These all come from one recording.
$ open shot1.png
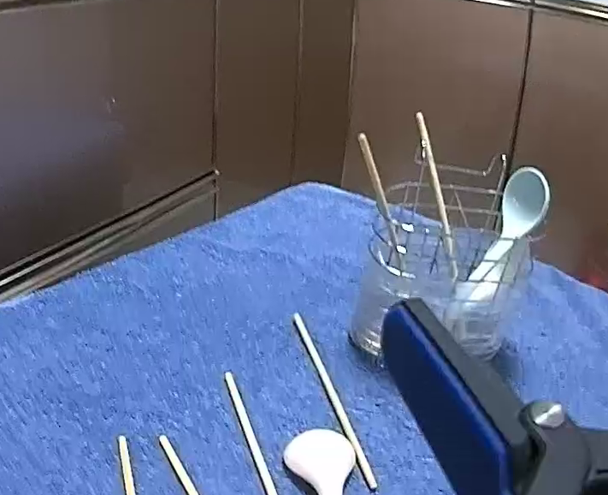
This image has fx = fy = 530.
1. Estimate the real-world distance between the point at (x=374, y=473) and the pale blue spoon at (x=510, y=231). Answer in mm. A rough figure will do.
214
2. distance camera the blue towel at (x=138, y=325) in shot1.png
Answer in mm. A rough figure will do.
454
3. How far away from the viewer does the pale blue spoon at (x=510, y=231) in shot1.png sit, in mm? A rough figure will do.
417
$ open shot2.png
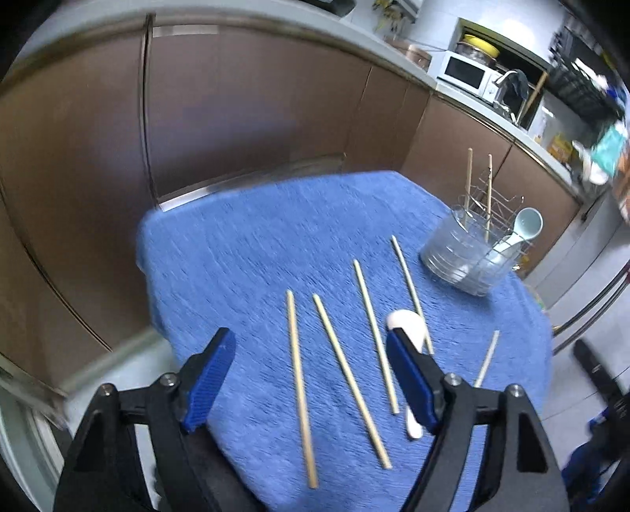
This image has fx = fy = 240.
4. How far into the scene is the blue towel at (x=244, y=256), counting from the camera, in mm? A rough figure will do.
281
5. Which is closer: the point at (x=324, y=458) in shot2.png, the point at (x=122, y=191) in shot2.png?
point at (x=324, y=458) in shot2.png
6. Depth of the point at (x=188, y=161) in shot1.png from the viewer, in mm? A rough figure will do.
801
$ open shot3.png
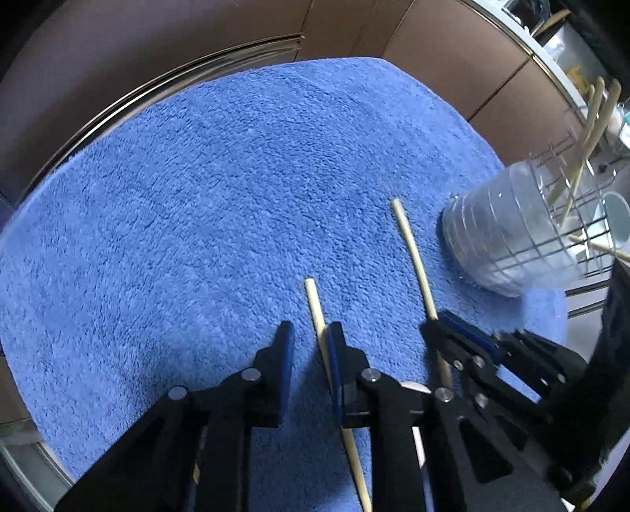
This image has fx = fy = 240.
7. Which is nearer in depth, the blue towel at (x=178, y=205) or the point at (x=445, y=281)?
blue towel at (x=178, y=205)
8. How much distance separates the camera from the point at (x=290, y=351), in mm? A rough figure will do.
105
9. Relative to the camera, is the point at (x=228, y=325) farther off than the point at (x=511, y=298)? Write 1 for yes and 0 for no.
0
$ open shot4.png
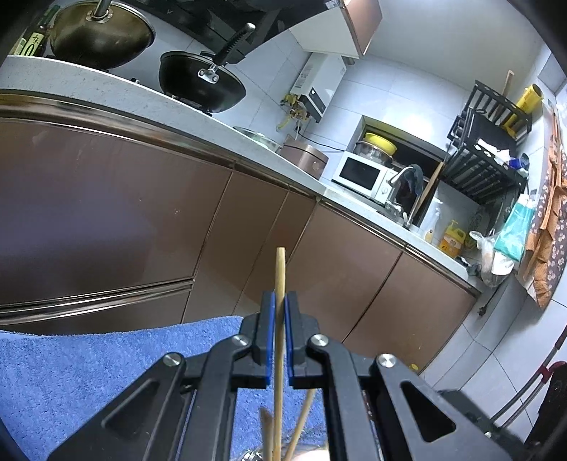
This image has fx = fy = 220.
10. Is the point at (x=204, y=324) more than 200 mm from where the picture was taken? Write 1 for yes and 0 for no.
1
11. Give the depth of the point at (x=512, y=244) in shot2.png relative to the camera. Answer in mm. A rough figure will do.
268
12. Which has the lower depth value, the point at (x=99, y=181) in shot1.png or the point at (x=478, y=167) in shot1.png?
point at (x=99, y=181) in shot1.png
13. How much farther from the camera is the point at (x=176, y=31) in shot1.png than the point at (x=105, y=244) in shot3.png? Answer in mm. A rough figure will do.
564
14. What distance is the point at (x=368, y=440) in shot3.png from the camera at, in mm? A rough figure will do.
115
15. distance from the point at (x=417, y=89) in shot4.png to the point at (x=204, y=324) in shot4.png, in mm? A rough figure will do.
1957
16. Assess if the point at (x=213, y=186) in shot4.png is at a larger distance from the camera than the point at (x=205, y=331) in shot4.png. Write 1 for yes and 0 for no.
1
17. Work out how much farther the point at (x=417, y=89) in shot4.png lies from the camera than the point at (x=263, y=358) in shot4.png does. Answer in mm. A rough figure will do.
1152
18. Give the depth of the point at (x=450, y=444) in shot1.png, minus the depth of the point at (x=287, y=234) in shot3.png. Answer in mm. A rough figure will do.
-45
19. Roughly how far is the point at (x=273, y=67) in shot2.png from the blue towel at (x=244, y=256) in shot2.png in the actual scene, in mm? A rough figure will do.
352
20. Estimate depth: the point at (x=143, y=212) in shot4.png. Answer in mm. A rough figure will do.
341
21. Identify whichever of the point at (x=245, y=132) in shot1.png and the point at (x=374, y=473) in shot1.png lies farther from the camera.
point at (x=245, y=132) in shot1.png
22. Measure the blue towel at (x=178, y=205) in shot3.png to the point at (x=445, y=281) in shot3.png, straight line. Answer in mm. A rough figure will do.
194
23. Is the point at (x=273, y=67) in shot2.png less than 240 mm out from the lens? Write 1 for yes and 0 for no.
0
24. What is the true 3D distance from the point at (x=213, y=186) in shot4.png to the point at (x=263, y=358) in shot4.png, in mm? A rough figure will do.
439
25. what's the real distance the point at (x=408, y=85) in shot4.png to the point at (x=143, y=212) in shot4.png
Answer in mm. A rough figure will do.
1902
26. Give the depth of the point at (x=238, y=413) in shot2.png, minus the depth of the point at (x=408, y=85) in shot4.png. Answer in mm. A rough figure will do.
-1085
